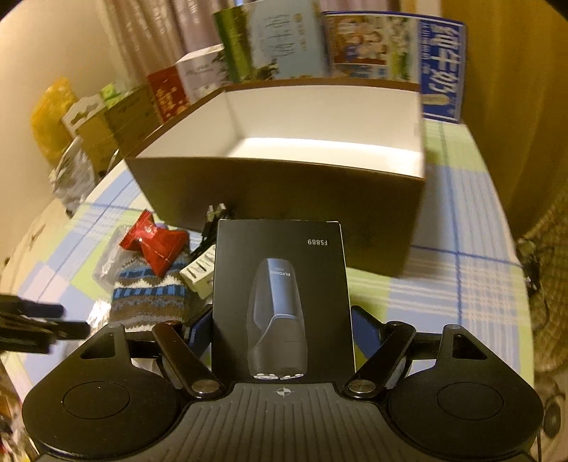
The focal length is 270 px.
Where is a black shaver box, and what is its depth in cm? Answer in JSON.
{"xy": [283, 315], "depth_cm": 10.7}
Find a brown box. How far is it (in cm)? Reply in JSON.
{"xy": [326, 150], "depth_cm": 41.6}
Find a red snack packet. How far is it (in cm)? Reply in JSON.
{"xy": [160, 246], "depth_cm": 24.5}
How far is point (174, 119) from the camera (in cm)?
35.0
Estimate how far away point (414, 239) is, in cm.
27.4
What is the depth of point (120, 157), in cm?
107.9
